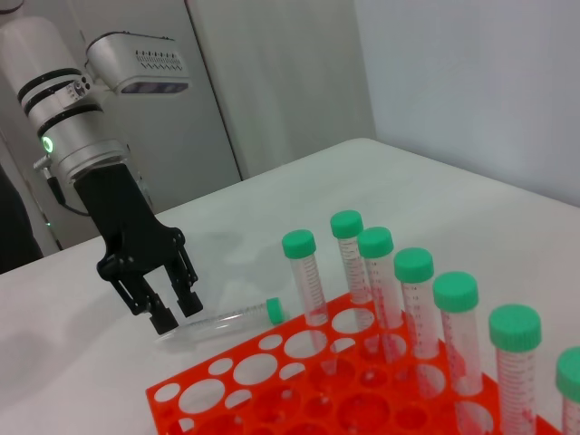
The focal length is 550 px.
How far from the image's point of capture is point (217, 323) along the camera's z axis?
511 millimetres

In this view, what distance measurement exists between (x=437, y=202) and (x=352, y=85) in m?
0.67

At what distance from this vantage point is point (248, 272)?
0.58 m

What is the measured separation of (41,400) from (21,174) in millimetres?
1884

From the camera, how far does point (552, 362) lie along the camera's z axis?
1.256 ft

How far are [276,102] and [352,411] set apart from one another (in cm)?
142.4

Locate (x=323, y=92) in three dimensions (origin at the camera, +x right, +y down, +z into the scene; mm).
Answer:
(70, -317, 1374)

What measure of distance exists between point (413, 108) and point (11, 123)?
175.4 cm

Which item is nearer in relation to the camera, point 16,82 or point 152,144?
point 16,82

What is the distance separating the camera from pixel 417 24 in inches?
26.79

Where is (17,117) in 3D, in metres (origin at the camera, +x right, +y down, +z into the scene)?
(-1.012, -0.372, 2.015)

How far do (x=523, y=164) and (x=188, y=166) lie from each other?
5.898ft

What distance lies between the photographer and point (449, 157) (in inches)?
28.44

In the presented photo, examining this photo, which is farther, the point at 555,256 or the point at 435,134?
the point at 435,134

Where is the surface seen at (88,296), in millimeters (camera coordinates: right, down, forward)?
(-230, 86, 612)

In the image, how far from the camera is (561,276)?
0.46 meters

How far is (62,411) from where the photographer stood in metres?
0.45

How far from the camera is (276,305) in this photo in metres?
0.50

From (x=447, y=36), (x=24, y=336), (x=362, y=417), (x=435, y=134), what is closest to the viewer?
(x=362, y=417)

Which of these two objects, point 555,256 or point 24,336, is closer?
point 555,256

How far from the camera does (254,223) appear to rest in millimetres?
691

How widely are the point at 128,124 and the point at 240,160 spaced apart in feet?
1.49

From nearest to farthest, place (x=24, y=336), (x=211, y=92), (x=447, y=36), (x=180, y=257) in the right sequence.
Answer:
1. (x=180, y=257)
2. (x=24, y=336)
3. (x=447, y=36)
4. (x=211, y=92)
